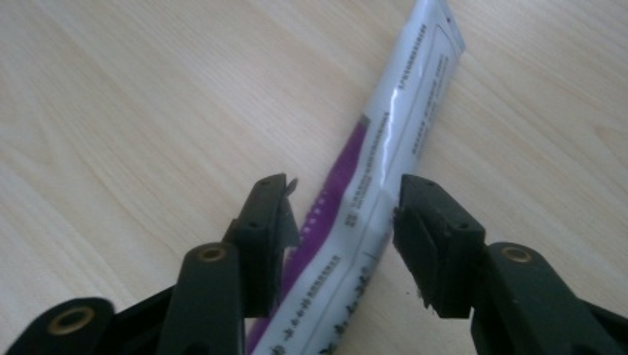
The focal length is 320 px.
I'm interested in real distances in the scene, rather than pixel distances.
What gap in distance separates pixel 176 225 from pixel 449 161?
0.129 metres

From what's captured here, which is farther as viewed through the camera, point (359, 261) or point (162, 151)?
point (162, 151)

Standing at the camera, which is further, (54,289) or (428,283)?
(54,289)

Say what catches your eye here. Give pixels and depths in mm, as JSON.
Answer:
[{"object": "tube", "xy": [385, 148], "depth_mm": 127}]

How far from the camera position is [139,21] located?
0.173 metres

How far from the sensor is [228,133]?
0.156 meters

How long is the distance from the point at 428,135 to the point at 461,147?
1.6cm

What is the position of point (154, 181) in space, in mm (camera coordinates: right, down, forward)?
(-74, 2, 149)

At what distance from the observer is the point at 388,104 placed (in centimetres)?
13.1

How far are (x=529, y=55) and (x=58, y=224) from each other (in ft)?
0.801

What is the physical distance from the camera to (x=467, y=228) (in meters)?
0.070

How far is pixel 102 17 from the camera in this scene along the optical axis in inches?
6.86

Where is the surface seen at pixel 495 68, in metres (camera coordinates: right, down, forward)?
(0.094, -0.056, 0.165)

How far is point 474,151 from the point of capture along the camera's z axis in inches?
6.02

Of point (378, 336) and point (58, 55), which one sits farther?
point (58, 55)

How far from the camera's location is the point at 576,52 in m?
0.167

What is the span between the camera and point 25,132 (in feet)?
0.513
